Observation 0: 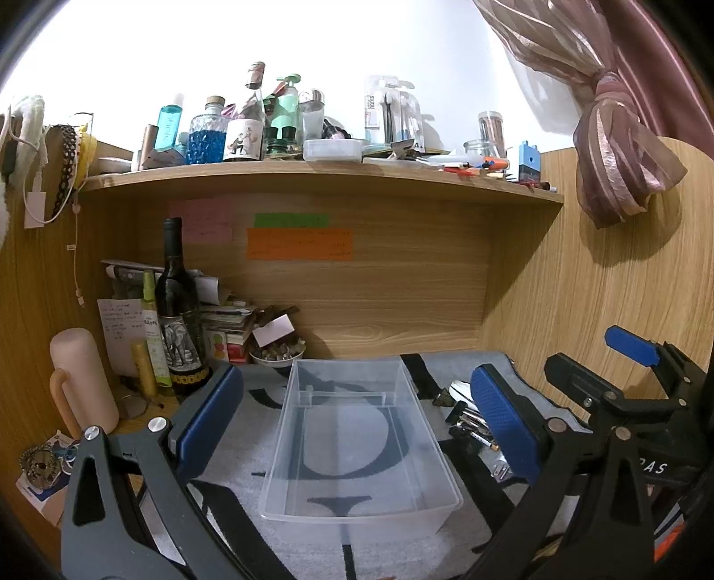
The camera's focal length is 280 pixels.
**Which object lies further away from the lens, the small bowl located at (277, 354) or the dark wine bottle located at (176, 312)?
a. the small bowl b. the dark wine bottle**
a. the small bowl

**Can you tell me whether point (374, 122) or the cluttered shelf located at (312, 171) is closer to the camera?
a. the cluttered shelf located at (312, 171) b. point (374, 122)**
a. the cluttered shelf located at (312, 171)

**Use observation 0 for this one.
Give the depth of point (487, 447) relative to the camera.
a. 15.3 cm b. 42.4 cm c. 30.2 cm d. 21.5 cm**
c. 30.2 cm

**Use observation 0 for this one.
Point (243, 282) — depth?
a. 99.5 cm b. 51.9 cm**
b. 51.9 cm

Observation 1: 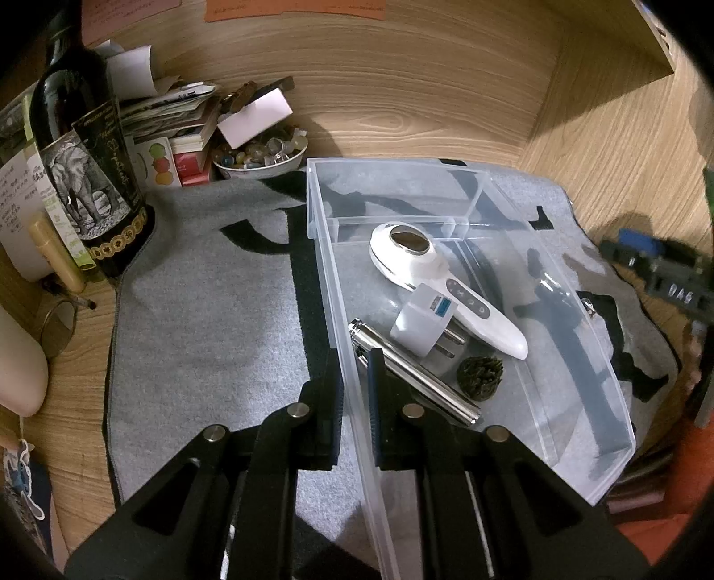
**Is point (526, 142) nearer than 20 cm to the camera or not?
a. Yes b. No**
b. No

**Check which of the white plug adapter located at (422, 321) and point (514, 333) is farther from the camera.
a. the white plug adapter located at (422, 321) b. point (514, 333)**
b. point (514, 333)

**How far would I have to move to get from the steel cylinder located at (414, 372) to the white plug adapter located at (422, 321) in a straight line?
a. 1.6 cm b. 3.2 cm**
b. 3.2 cm

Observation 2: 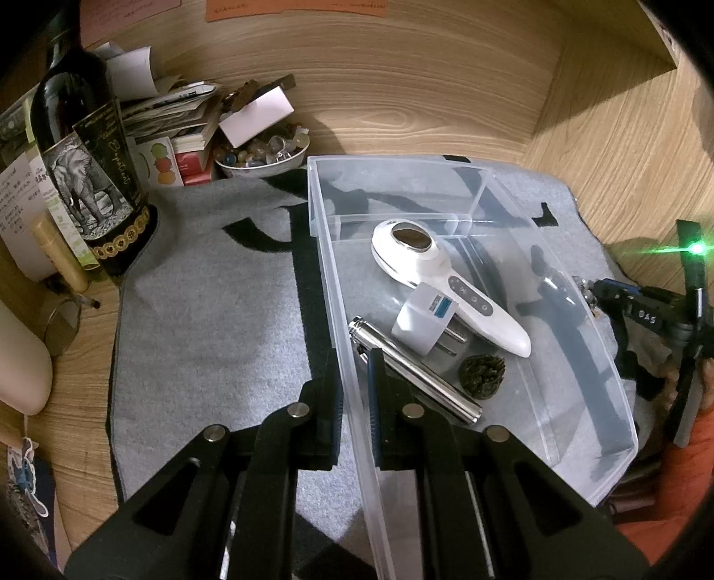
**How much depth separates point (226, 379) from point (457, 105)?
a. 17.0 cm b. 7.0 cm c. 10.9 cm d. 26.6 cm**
a. 17.0 cm

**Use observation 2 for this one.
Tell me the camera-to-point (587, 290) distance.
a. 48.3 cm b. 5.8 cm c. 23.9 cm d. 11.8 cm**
c. 23.9 cm

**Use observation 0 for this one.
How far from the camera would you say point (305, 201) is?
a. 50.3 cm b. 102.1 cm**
a. 50.3 cm

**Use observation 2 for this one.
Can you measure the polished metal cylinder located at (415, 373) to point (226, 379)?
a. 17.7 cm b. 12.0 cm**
b. 12.0 cm

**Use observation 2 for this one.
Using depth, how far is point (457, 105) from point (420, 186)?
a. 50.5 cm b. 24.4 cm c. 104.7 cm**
b. 24.4 cm

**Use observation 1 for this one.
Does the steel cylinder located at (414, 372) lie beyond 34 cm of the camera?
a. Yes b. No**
b. No

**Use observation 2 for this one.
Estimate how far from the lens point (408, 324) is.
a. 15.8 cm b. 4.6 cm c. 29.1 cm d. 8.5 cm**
a. 15.8 cm

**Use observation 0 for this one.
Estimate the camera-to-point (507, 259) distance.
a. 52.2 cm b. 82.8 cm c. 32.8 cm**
a. 52.2 cm

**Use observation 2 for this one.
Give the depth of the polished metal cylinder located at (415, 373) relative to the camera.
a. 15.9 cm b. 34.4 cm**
a. 15.9 cm

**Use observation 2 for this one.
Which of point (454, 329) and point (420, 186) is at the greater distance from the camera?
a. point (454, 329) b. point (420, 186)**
b. point (420, 186)

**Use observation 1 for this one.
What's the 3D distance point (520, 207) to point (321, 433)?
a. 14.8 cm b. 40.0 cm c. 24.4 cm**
b. 40.0 cm

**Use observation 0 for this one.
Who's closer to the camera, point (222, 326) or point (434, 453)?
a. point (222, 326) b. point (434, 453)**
b. point (434, 453)

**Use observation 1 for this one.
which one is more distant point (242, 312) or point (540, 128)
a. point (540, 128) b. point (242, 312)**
a. point (540, 128)

